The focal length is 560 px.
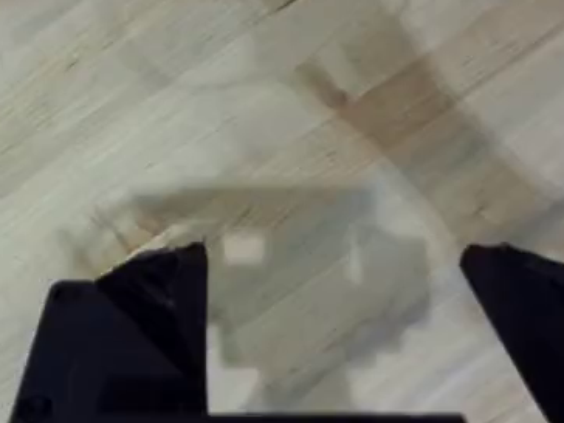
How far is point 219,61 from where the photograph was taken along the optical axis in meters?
0.43

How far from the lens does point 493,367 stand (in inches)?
17.04

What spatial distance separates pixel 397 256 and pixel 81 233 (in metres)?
0.24

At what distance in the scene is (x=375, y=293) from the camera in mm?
429

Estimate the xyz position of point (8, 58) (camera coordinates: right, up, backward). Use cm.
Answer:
(-21.1, 11.9, -41.4)

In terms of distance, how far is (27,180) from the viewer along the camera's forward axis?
40.9 cm

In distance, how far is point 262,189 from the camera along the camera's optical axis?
1.398ft

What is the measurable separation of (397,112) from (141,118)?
19.3cm

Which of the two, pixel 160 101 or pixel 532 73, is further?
pixel 532 73

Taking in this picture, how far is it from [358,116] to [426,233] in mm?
100

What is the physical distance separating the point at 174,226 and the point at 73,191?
0.268 ft

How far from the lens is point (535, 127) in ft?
1.47

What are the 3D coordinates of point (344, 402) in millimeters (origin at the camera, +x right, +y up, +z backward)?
(45, -139, -421)

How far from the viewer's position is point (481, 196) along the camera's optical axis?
1.447ft

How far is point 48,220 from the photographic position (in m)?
0.41

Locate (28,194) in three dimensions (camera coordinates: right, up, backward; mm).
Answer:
(-192, 13, -408)

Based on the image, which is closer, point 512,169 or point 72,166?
point 72,166

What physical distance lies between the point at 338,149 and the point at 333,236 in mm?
65

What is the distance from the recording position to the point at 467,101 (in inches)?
17.54

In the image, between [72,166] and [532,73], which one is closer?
[72,166]

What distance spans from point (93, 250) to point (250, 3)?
0.732ft
